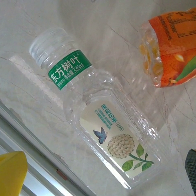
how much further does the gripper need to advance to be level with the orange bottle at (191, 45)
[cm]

~5.2 centimetres.

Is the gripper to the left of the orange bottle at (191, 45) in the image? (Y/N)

Y.

